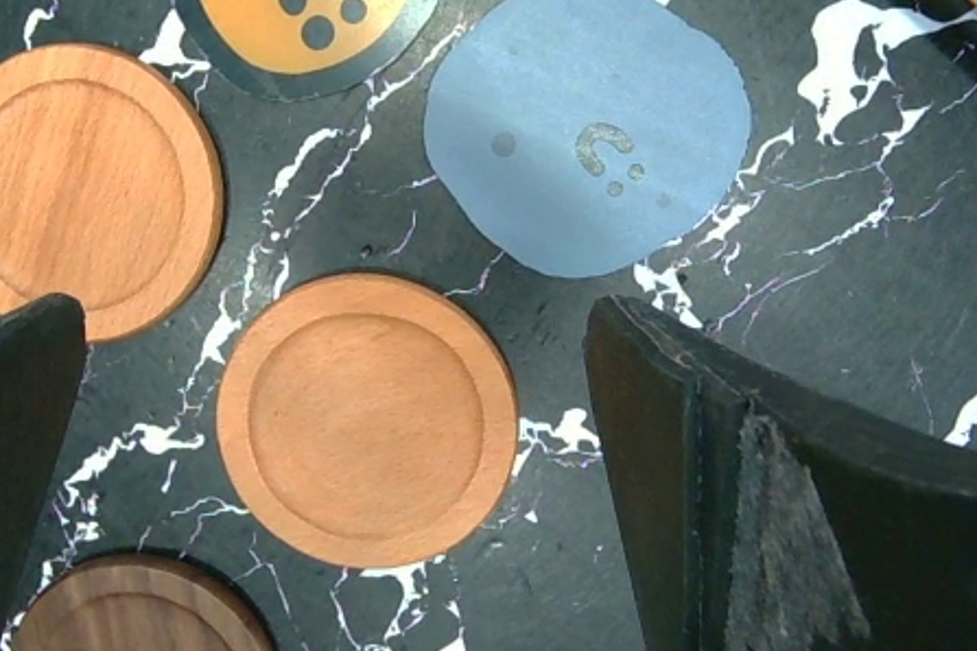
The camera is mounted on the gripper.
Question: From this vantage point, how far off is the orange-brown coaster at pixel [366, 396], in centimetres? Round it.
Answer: 25

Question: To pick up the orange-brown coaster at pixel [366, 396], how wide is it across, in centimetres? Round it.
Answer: 9

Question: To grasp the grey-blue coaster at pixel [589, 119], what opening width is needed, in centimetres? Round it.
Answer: 8

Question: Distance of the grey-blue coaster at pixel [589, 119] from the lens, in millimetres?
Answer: 243

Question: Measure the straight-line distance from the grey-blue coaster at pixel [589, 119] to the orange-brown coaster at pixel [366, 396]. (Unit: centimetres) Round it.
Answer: 10

